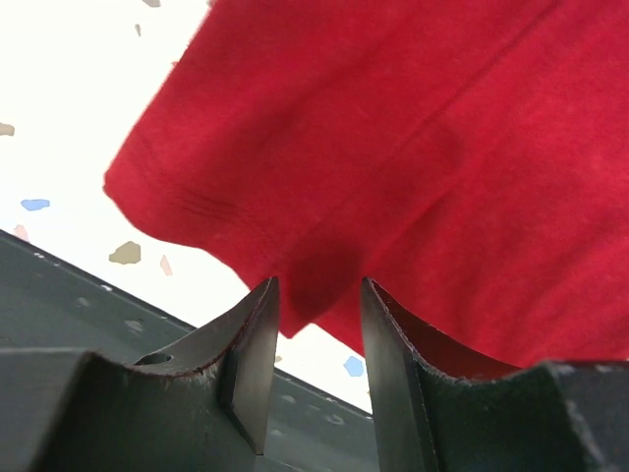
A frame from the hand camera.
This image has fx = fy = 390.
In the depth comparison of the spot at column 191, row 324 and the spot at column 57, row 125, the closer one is the spot at column 57, row 125.
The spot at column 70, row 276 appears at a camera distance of 19.2 centimetres.
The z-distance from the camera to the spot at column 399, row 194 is 14.5 centimetres.
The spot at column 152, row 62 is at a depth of 14.5 centimetres.
